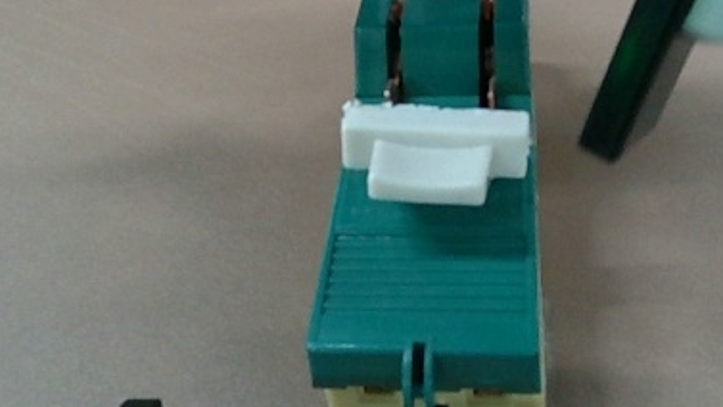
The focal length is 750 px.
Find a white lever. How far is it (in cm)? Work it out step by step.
Location: (436, 152)
Endpoints: (344, 150), (526, 159)
Span in pixels = √((526 − 344)² + (159 − 150)²) = 182 px
Real span ≈ 3.6 cm
Depth = focal length × real span / span in pixels = 750 × 3.6 / 182 = 14.8 cm
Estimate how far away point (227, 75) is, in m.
0.242
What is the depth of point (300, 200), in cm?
20.0
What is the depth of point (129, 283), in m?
0.185
